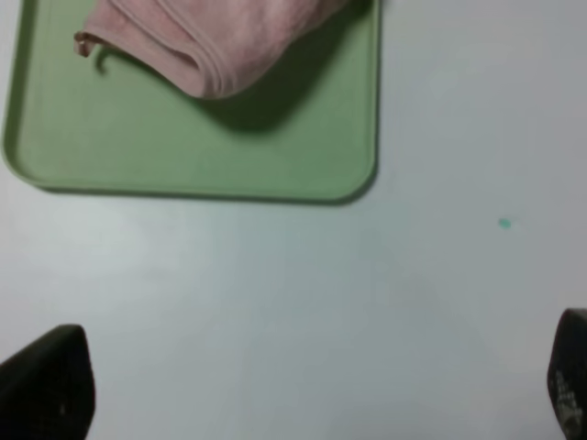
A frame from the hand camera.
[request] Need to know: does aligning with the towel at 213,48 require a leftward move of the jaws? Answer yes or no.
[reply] Yes
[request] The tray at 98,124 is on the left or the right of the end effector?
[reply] Left
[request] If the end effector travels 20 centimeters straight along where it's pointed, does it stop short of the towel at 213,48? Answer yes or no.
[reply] Yes
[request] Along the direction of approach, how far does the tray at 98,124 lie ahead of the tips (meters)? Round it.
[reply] 0.30 meters
